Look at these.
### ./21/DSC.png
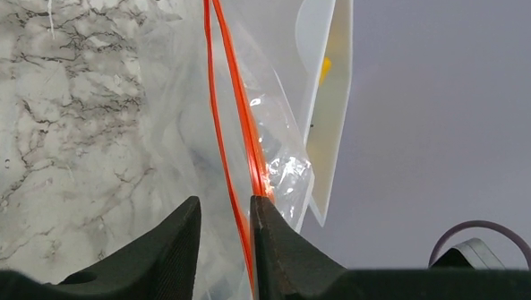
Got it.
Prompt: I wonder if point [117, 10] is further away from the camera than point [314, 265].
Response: Yep

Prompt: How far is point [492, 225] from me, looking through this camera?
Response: About 74.0 cm

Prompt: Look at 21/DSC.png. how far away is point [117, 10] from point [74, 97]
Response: About 8.0 cm

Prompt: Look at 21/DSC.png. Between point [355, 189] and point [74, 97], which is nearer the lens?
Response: Point [74, 97]

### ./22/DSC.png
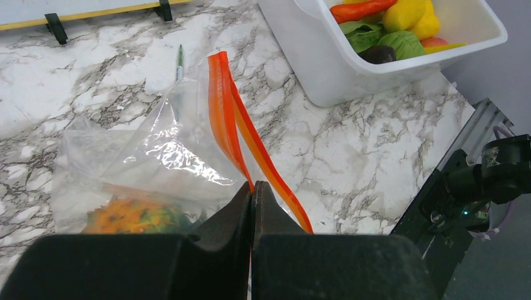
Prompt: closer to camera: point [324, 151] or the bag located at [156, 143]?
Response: The bag located at [156, 143]

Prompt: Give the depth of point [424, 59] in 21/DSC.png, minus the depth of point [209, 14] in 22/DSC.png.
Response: 29.7 cm

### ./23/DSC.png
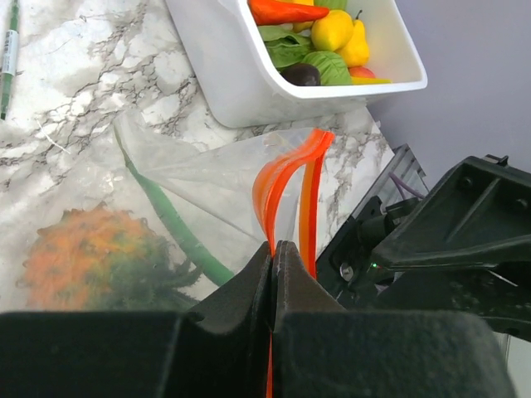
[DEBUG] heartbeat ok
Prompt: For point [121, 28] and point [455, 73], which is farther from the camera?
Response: Point [455, 73]

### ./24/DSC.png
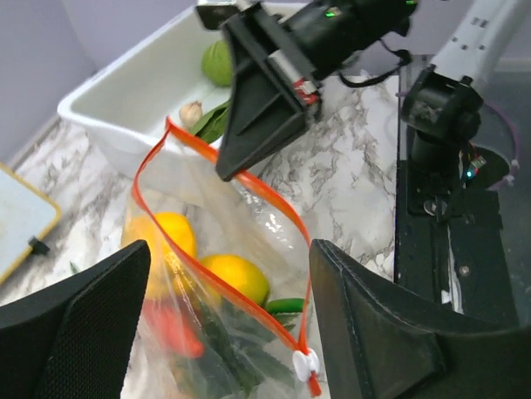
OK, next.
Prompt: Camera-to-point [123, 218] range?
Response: About 58.8 cm

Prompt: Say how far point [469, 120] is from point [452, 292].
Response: About 20.4 cm

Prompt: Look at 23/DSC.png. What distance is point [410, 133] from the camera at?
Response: About 79.0 cm

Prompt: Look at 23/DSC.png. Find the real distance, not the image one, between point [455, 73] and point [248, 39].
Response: About 50.5 cm

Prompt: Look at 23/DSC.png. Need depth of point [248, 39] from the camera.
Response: About 36.8 cm

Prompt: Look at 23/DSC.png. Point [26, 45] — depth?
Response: About 37.3 cm

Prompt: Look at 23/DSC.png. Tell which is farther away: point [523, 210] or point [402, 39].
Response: Point [402, 39]

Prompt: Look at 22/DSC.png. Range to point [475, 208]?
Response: About 48.7 cm

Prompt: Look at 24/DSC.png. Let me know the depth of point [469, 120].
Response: About 46.2 cm

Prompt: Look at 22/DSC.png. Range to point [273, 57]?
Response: About 48.5 cm

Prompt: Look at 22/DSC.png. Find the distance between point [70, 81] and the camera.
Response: About 35.2 cm

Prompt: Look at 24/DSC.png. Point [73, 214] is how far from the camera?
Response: About 61.1 cm

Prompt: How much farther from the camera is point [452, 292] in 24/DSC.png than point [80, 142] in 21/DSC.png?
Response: 16.1 cm

